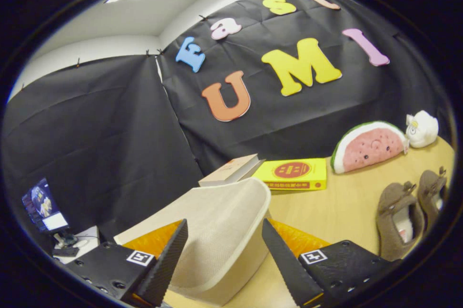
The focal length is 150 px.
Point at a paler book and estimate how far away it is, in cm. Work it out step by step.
Location: (232, 169)
Endpoints: (198, 183), (264, 160)
Size in pixels = √((264 − 198)² + (183 − 160)²) = 70 px
Physical size ≈ 32.5 cm
Distance = focal length × physical size ÷ size in pixels = 150 × 32.5 ÷ 70 = 69.6 cm
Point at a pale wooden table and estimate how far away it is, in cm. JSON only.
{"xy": [339, 206], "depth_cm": 28.4}
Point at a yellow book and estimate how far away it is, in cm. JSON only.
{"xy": [296, 173], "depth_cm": 48.0}
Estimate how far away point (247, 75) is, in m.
0.78
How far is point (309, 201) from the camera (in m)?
0.38
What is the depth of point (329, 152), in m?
0.68
